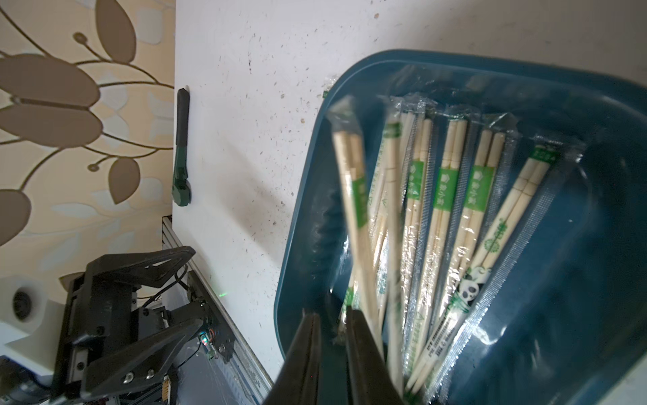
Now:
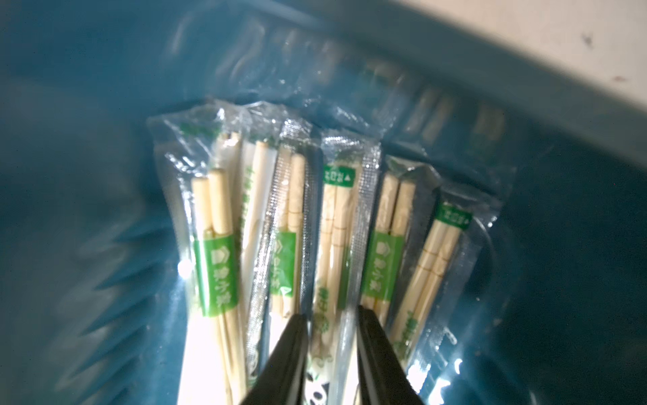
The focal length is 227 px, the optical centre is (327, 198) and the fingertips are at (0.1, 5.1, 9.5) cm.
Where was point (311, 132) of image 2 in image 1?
[437, 105]
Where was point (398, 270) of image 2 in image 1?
[491, 190]
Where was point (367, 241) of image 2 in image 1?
[467, 172]
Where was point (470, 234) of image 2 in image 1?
[559, 166]
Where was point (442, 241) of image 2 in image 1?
[533, 171]
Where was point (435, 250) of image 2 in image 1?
[527, 177]
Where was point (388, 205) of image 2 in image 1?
[484, 148]
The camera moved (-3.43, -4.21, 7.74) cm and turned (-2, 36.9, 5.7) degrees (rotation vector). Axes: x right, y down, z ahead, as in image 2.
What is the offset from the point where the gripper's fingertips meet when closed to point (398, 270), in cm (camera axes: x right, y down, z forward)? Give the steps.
In image 1: (491, 190)
Lens distortion: small
With the camera's turn undone = (491, 190) rotated by (2, -36.9, -5.7) degrees = (322, 177)
Parallax in y = 177 - 270 = -93 px
Pixels from centre = 177 - 198 = -21 px
Depth = (focal length * move down - pixels from centre * move ahead) / parallax = (227 * (-4.21) - (-21) * 7.74) / (-93) = (-955.67 - (-162.54)) / (-93) = -793.13 / (-93) = 8.5 cm
Right of the camera: about 2.6 cm
Down from the camera: about 2.5 cm
Offset = (right, down, depth) - fingertips = (2.6, 2.5, 8.5) - (0.1, 5.1, 9.5) = (2.5, -2.6, -1.0) cm
Would closing now pinch that exact spot? no
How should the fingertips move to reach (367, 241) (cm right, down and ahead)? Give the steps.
In image 1: (467, 172)
Lens distortion: small
With the camera's turn undone = (467, 172) rotated by (2, -36.9, -5.7) degrees = (304, 163)
Parallax in y = 163 - 241 = -78 px
Pixels from centre = 163 - 198 = -35 px
Depth = (focal length * move down - pixels from centre * move ahead) / parallax = (227 * (-4.21) - (-35) * 7.74) / (-78) = (-955.67 - (-270.9)) / (-78) = -684.77 / (-78) = 8.8 cm
Right of the camera: about 1.5 cm
Down from the camera: about 1.5 cm
Offset = (right, down, depth) - fingertips = (1.5, 1.5, 8.8) - (0.1, 5.1, 9.5) = (1.4, -3.6, -0.7) cm
Would closing now pinch that exact spot? no
